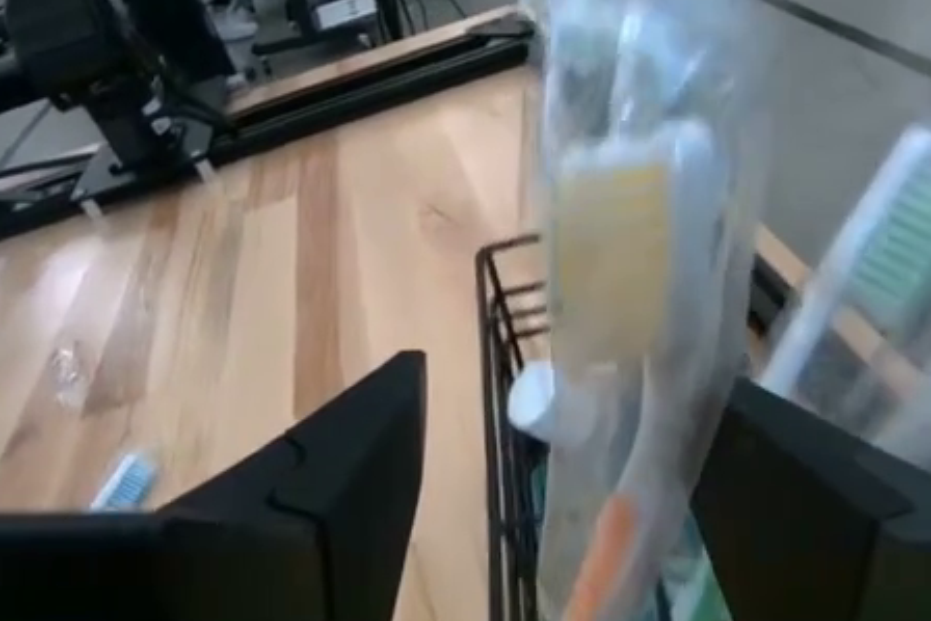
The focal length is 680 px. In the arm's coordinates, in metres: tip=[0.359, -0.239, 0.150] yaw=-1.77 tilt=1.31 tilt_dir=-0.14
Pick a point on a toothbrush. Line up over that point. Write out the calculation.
Toothbrush: at (921, 208)
Where the gripper would land: below the picture
Gap right in the picture: about 0.064 m
Gap up in the picture: about 0.015 m
Picture right, in the arm's axes = (cos(yaw), sin(yaw)) = (cos(-1.77), sin(-1.77)) = (-0.198, -0.980)
Picture up, in the arm's axes = (-sin(yaw), cos(yaw)) = (0.980, -0.198)
Move = gap right * picture right + gap up * picture up = 0.064 * (-0.198, -0.980) + 0.015 * (0.980, -0.198) = (0.002, -0.066) m
Target = tip + move = (0.359, -0.239) + (0.002, -0.066) = (0.361, -0.305) m
Length of the move = sqrt(0.002^2 + (-0.066)^2) = 0.066 m
Lined up to begin with (within 0.02 m)? 0.066 >= 0.02, so no
